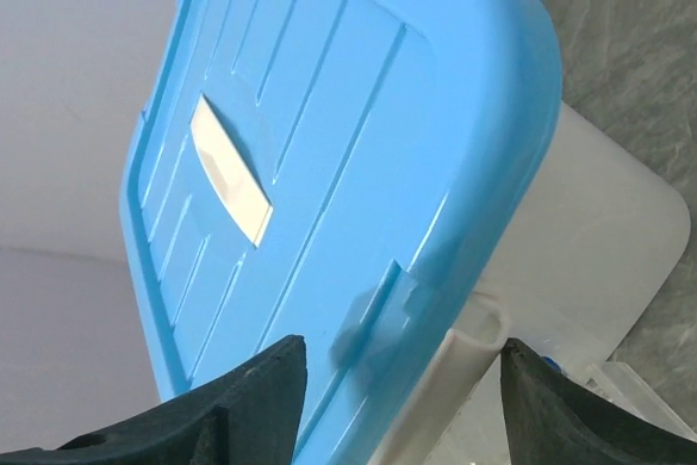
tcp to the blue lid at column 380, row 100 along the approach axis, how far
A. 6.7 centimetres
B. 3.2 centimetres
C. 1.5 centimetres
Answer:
A. 6.7 centimetres
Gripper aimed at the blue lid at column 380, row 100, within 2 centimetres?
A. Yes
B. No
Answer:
B. No
